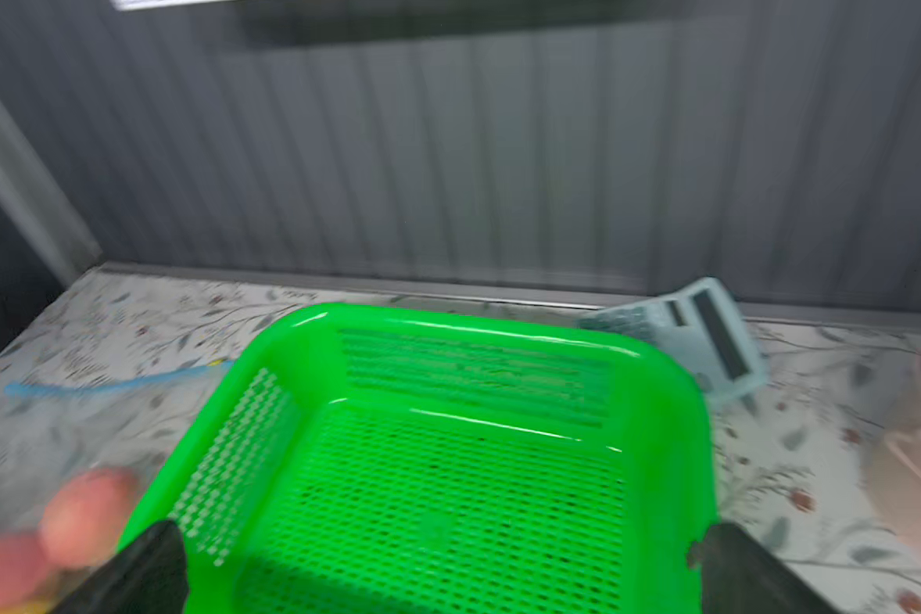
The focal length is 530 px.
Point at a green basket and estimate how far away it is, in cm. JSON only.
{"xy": [432, 486], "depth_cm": 44.7}
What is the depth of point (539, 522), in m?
0.409
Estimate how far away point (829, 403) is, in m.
0.447
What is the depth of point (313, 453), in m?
0.490
